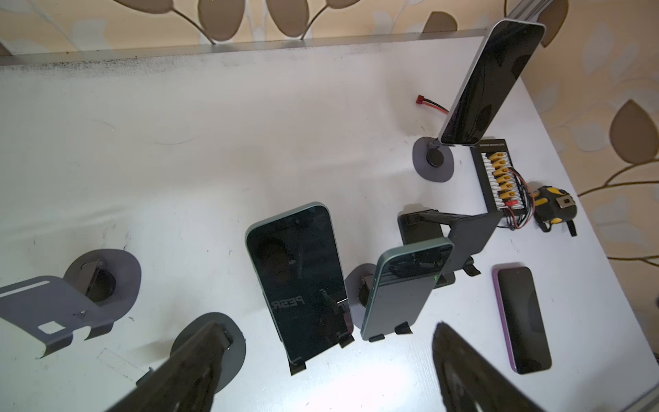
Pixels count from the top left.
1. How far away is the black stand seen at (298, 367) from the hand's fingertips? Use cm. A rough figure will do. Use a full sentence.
Measured from the fingertips, the black stand seen at (298, 367) is 17 cm away.
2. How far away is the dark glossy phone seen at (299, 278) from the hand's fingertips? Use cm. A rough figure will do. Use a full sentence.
Measured from the fingertips, the dark glossy phone seen at (299, 278) is 11 cm away.
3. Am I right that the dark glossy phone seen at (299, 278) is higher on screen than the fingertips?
Yes.
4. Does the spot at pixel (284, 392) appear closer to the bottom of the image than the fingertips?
Yes.
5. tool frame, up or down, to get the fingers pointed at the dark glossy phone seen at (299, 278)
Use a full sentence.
In the gripper frame, pointing straight at the dark glossy phone seen at (299, 278) requires the gripper to move down.
